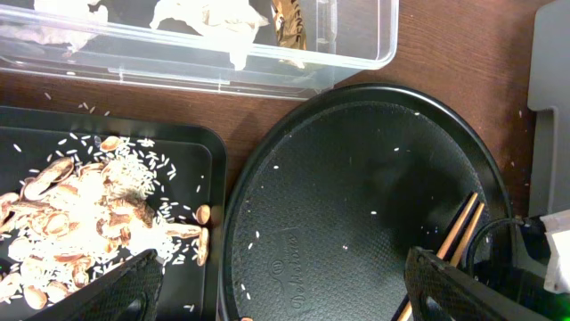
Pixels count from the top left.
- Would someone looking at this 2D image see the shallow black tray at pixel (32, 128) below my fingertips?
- No
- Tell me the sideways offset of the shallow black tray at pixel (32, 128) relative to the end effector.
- 21.0cm left
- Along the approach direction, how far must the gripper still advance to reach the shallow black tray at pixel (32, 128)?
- Approx. 15.4cm
